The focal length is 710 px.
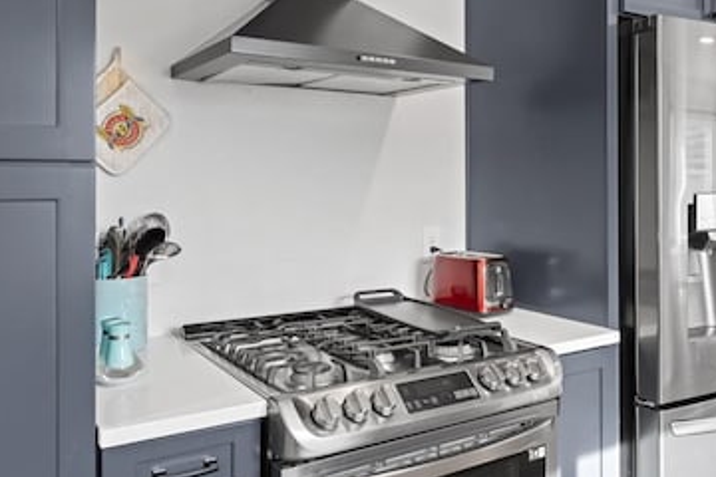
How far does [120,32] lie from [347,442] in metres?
1.32

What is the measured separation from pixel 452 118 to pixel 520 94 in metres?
0.31

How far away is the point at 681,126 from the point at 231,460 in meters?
1.59

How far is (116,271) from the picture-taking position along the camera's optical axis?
191 cm

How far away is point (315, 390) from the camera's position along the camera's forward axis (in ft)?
5.22

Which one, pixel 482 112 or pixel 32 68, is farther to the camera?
pixel 482 112

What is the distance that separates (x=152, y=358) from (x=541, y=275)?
130 cm

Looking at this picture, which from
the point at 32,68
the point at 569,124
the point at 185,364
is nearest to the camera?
the point at 32,68

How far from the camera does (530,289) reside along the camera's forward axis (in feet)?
8.14

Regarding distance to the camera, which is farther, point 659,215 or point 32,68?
point 659,215

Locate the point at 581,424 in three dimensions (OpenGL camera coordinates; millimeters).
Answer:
(661, -545, -2117)

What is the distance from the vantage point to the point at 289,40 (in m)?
1.78

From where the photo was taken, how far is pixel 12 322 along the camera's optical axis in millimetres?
1335

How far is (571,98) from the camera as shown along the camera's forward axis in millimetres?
2261

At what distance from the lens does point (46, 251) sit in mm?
1352

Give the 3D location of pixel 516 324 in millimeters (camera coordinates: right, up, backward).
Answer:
(508, -274, -2282)

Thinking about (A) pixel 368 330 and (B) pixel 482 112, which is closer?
(A) pixel 368 330

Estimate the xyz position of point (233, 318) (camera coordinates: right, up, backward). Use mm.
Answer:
(-395, -253, -2264)

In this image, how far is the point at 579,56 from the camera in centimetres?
221

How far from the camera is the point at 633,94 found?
2.13 meters

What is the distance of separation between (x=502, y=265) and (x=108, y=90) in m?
1.37

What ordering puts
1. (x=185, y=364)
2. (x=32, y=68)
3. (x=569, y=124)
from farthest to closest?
(x=569, y=124)
(x=185, y=364)
(x=32, y=68)

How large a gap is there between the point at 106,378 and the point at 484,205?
1.51m
